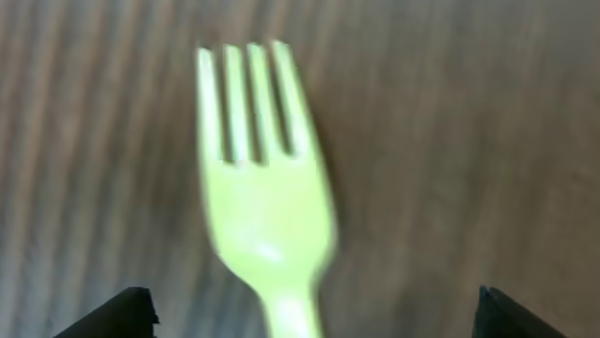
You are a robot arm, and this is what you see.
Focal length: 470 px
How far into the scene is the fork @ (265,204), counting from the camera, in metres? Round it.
0.10 m

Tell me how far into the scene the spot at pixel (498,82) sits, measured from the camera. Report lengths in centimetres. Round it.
11 cm

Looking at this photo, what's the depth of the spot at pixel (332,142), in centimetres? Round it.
11 cm

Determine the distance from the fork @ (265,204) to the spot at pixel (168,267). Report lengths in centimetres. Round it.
3 cm

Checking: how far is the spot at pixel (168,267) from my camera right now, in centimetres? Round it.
12 cm

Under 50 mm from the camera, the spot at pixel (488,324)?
no

